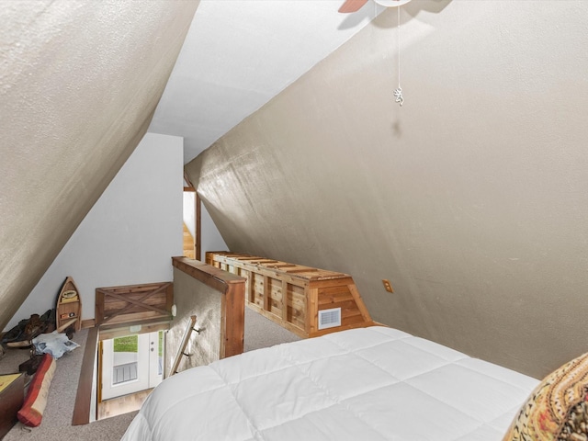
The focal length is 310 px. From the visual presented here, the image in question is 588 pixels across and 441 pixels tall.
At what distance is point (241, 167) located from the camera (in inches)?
173

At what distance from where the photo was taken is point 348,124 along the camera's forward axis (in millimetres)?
2516

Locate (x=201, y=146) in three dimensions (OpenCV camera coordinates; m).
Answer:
(-1.43, -1.15, 4.79)

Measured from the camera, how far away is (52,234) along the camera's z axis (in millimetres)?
2055

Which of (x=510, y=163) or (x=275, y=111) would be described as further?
(x=275, y=111)

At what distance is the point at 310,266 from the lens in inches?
182

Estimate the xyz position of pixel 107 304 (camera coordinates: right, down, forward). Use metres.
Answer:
(-2.42, 1.09, 3.99)

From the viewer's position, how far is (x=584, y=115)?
1.44 m

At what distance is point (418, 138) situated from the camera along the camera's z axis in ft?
6.98

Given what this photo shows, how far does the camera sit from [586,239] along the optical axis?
1.73 meters

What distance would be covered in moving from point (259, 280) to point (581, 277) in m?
3.86

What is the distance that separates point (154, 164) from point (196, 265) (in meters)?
1.69

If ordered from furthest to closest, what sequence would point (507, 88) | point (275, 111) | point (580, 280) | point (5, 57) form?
point (275, 111)
point (580, 280)
point (507, 88)
point (5, 57)

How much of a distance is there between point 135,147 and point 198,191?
2536 millimetres

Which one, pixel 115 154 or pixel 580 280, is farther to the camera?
pixel 115 154

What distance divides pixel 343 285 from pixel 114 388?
511cm

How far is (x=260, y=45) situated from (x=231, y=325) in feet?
6.95

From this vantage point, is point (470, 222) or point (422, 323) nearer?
point (470, 222)

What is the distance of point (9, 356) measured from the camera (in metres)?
2.98

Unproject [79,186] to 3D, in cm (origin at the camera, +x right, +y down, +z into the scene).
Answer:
(-132, -21, 189)

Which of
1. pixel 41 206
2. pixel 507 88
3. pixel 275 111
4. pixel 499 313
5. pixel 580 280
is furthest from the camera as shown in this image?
pixel 275 111

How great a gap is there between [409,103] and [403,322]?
248 centimetres

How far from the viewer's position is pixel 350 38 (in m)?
2.06
